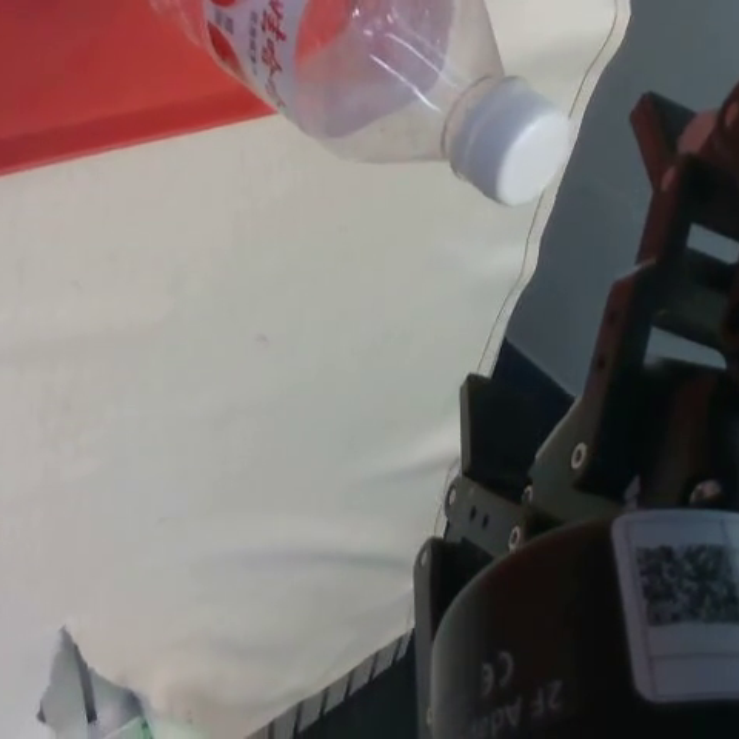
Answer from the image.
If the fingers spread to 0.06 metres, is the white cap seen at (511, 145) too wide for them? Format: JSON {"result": false}
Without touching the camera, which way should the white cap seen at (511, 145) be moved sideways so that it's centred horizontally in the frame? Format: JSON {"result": "left"}
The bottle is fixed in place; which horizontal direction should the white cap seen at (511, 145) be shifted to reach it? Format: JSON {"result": "left"}
